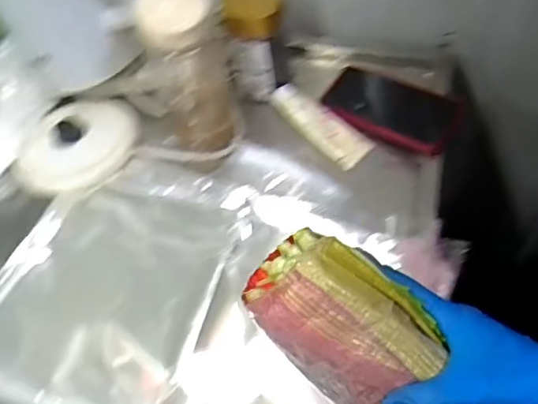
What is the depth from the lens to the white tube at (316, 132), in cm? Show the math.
Opposite edges: (276, 88), (361, 159)
Actual span parallel to the image plane ≈ 13.5 cm
Span in pixels = √((361 − 276)² + (159 − 88)²) = 111 px
Focal length ≈ 590 px
Depth = focal length × actual span ÷ span in pixels = 590 × 13.5 ÷ 111 = 71.8 cm
